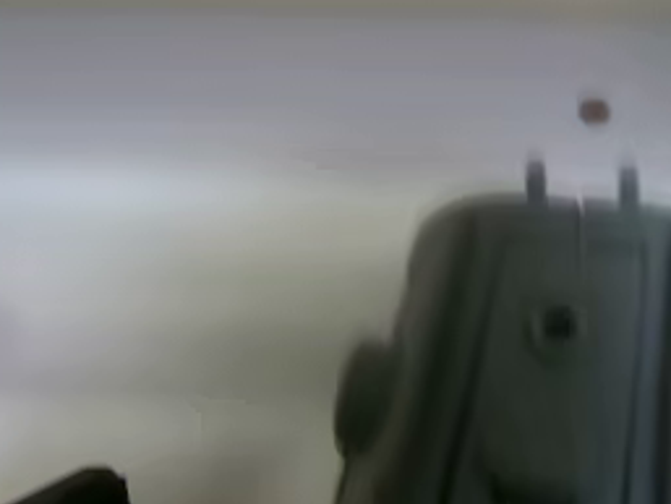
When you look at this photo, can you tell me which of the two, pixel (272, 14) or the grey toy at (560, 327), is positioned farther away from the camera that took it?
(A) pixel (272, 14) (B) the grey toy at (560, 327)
(A)
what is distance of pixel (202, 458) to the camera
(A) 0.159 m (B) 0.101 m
(A)
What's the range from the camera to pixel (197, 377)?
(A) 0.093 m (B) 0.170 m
(B)
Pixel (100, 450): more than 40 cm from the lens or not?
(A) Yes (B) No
(B)
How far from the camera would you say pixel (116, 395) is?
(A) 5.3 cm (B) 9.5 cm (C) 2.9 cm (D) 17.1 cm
(D)
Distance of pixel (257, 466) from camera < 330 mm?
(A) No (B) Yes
(B)
